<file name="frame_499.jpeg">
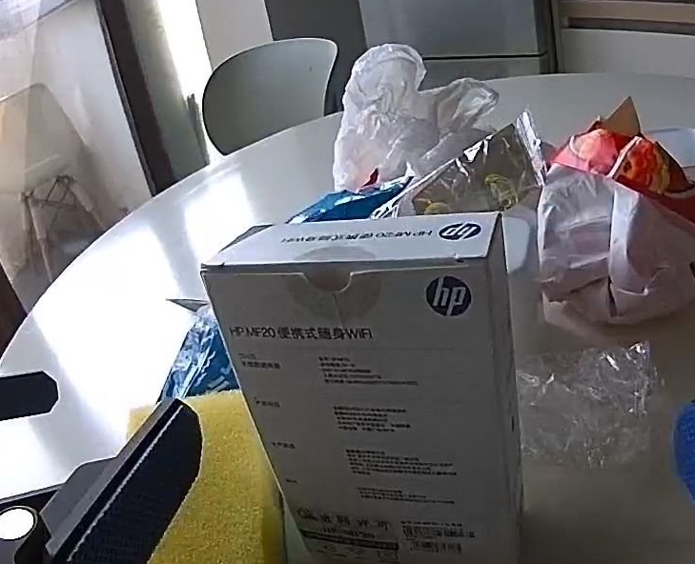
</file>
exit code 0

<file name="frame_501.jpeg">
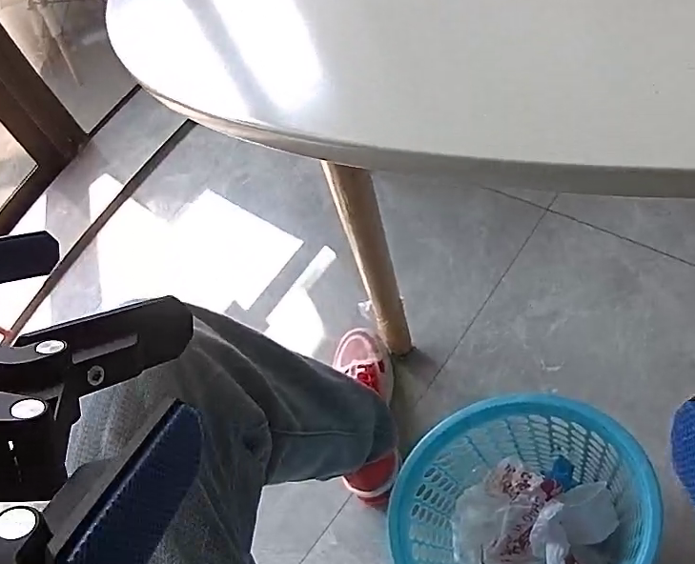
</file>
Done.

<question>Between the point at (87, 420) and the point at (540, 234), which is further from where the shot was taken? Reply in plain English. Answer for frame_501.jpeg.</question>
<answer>Comparing the point at (540, 234) with the point at (87, 420), the object at greater depth is the point at (540, 234).</answer>
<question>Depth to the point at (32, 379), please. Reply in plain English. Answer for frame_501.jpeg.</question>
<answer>The point at (32, 379) appears at a camera distance of 11.6 centimetres.</answer>
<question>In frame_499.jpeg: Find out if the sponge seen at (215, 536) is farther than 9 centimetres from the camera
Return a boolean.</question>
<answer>true</answer>
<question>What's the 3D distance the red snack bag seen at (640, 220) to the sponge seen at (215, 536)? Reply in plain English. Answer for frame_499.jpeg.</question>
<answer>The segment joining the red snack bag seen at (640, 220) and the sponge seen at (215, 536) has a length of 20.6 centimetres.</answer>
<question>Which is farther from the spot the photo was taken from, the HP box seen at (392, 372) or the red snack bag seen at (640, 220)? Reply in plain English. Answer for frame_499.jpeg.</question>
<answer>Of the HP box seen at (392, 372) and the red snack bag seen at (640, 220), the one with the larger depth is the red snack bag.</answer>
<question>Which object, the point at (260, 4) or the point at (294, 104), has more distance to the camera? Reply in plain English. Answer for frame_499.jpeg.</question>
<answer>Looking at the point at (260, 4) and the point at (294, 104), the one further back is the point at (260, 4).</answer>
